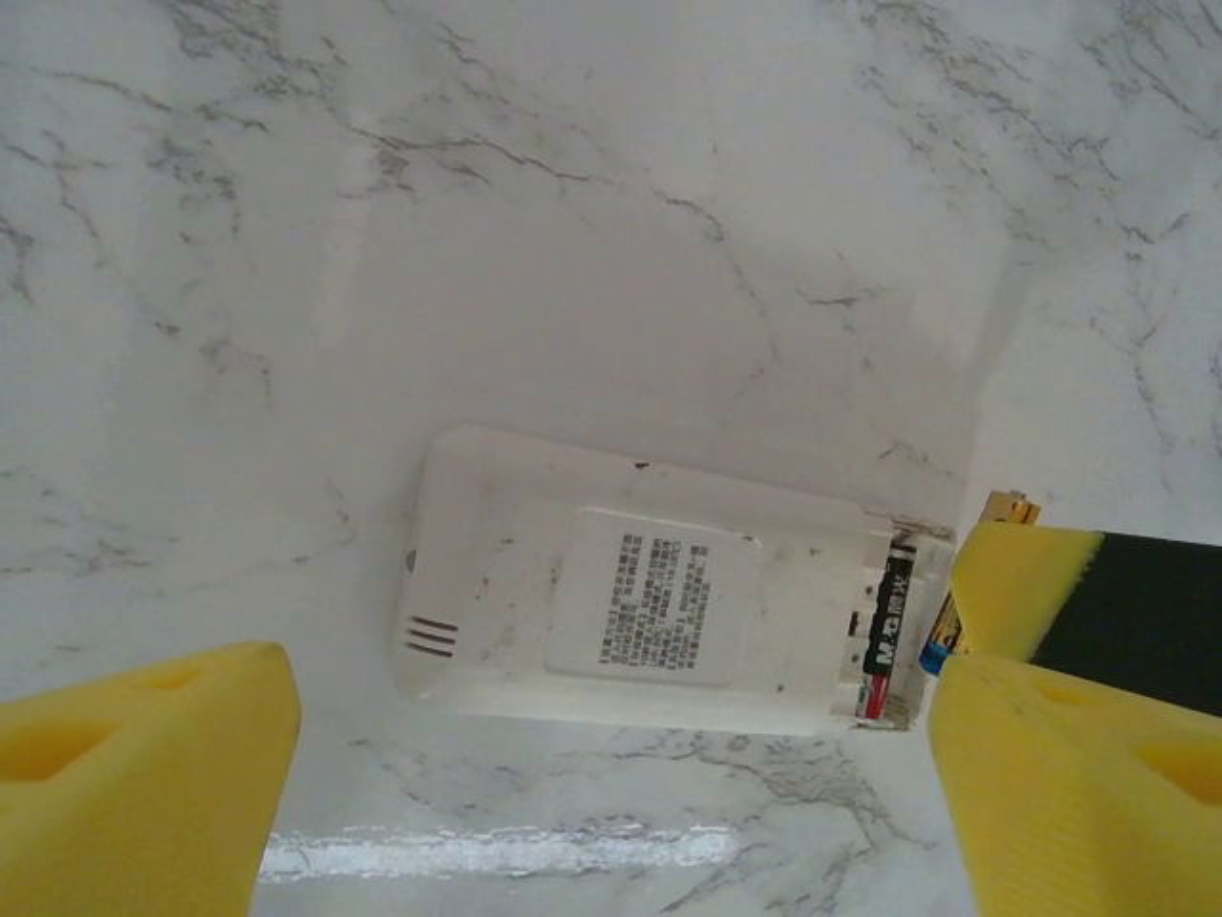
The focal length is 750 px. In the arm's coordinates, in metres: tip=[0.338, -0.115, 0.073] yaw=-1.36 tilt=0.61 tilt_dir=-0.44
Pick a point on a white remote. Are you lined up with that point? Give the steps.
White remote: pixel (650, 602)
Going straight down, the gripper lands at: (522, 608)
Gap right in the picture: about 0.025 m
Gap up in the picture: about 0.000 m
Picture right, in the arm's axes = (cos(yaw), sin(yaw)) = (cos(-1.36), sin(-1.36)) = (0.209, -0.978)
Picture up, in the arm's axes = (-sin(yaw), cos(yaw)) = (0.978, 0.209)
Move = gap right * picture right + gap up * picture up = 0.025 * (0.209, -0.978) + 0.000 * (0.978, 0.209) = (0.005, -0.024) m
Goal = tip + move = (0.338, -0.115) + (0.005, -0.024) = (0.343, -0.139) m
Distance to move = sqrt(0.005^2 + (-0.024)^2) = 0.025 m
Lined up (within 0.02 m)? 0.025 >= 0.02, so no
